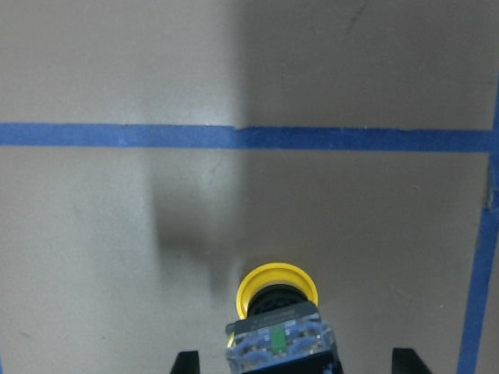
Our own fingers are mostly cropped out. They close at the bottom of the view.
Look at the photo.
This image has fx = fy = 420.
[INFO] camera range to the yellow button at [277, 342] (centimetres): 14
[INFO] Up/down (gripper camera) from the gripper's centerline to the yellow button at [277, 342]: up
